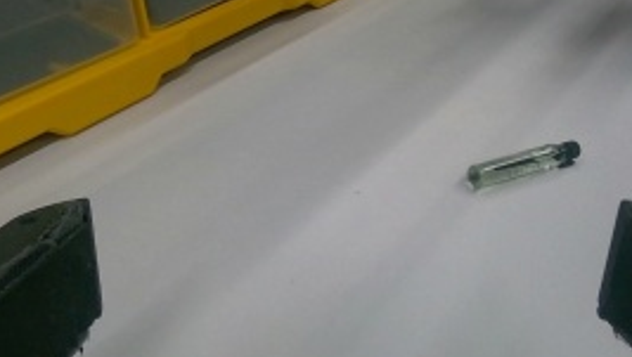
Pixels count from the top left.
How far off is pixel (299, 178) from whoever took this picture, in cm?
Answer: 22.2
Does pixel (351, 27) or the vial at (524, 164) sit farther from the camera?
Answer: pixel (351, 27)
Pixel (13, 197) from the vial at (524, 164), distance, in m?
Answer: 0.215
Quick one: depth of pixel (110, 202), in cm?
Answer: 21.0
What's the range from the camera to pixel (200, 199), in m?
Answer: 0.211
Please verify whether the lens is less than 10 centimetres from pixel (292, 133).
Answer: No
